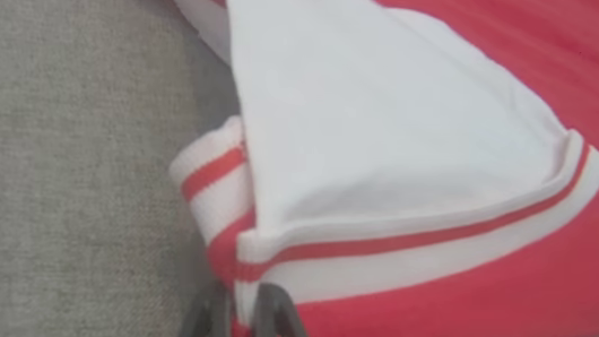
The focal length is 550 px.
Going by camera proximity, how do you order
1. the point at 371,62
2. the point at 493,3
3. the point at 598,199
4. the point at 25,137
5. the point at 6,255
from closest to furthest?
the point at 6,255 → the point at 25,137 → the point at 371,62 → the point at 598,199 → the point at 493,3

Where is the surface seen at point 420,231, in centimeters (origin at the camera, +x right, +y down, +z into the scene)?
(2.8, 1.5, 13.4)

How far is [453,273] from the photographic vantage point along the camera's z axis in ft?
0.47

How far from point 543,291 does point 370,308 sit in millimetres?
62

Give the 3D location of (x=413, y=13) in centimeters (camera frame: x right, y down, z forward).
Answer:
(3.9, -5.3, 20.9)

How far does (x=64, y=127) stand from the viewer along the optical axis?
13.6 centimetres

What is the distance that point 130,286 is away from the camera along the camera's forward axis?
0.12m

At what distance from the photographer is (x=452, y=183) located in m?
0.14

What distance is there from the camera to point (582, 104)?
248mm

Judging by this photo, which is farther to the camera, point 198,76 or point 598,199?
point 598,199

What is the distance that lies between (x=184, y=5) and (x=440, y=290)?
0.11 meters

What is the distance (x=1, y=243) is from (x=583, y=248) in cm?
16.7

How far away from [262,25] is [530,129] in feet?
0.30

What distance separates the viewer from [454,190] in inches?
5.60

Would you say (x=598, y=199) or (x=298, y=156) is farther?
(x=598, y=199)

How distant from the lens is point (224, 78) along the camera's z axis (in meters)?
0.17

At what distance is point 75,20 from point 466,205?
0.398 feet

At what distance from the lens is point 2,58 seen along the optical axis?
0.14m

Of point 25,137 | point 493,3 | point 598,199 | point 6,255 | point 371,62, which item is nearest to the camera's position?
point 6,255

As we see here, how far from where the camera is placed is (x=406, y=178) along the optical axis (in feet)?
0.43

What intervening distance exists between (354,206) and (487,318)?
53 mm

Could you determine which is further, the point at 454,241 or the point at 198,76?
the point at 198,76

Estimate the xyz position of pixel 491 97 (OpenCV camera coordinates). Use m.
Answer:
(0.056, -0.020, 0.176)
